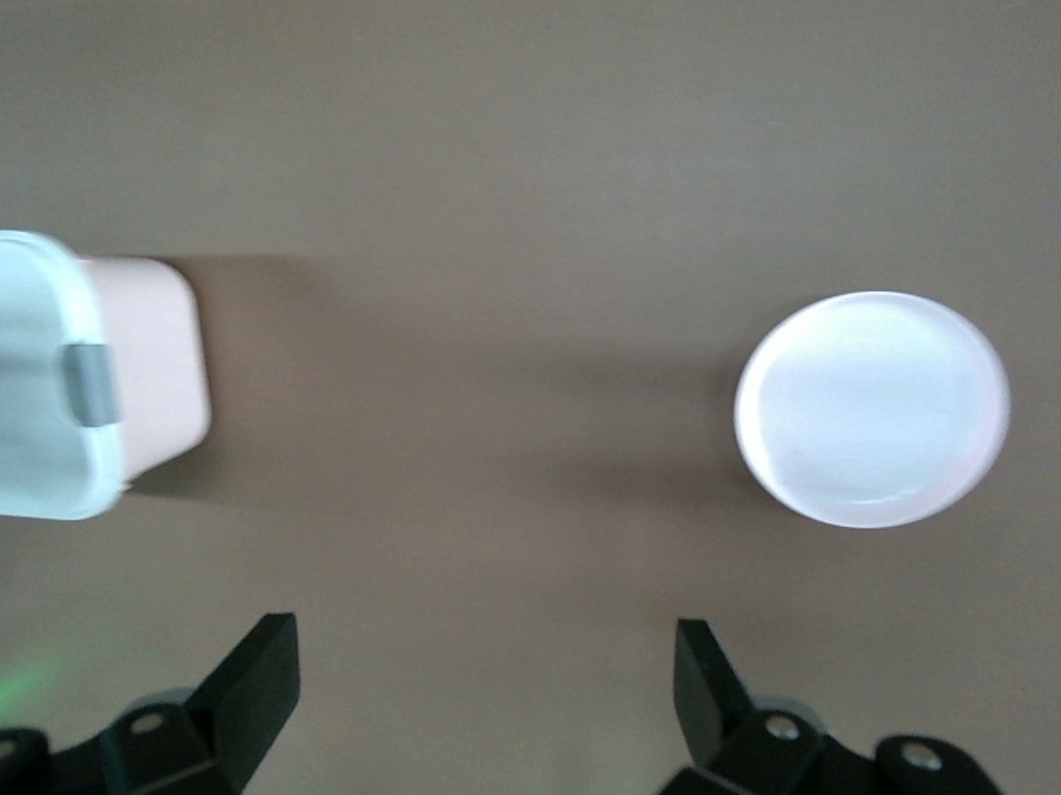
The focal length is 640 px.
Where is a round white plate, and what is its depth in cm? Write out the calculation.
Location: (871, 411)
Opposite edges: (872, 292), (872, 527)
Apparent size = 527 - 292 = 235 px
Real size ≈ 18.4 cm
Distance = focal length · real size / apparent size = 640 · 18.4 / 235 = 50.1 cm
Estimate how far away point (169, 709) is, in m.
0.12
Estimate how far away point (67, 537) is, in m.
0.75
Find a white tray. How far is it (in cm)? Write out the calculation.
Location: (168, 356)
Opposite edges: (105, 259), (105, 509)
Apparent size = 509 - 259 = 250 px
Real size ≈ 21.5 cm
Distance = focal length · real size / apparent size = 640 · 21.5 / 250 = 55.0 cm
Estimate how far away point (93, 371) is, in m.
0.51
